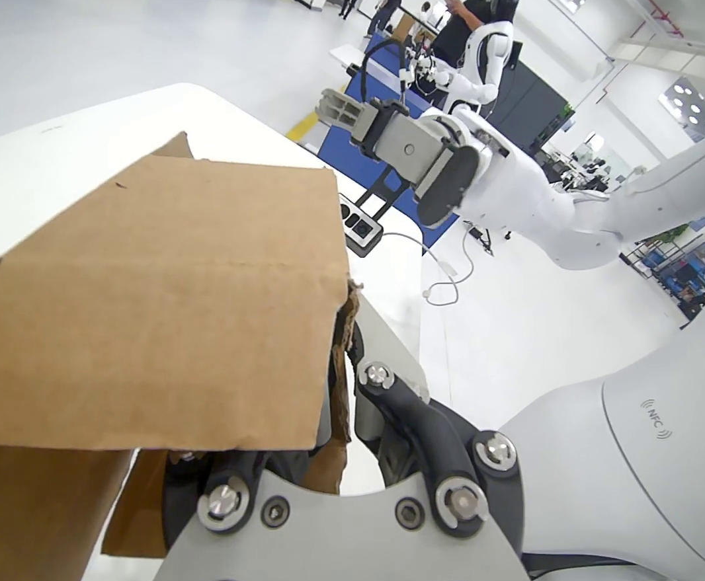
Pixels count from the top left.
The vector from point [463, 434] to the carton at [147, 307] has a length of 3.1 inches.
The distance between the camera and the carton at [147, 307] comes out to 2.2 inches.
The range from the camera to point [661, 440] is 10.5 inches.
Point [686, 294] lies at roughly 201.0 inches from the camera.
Subtracting the depth of point [303, 371] from that of point [447, 426] gives 0.8 inches.
In camera coordinates, point [422, 162] has a depth of 10.4 inches.
Seen from the camera, point [442, 43] lies at a depth of 87.3 inches.
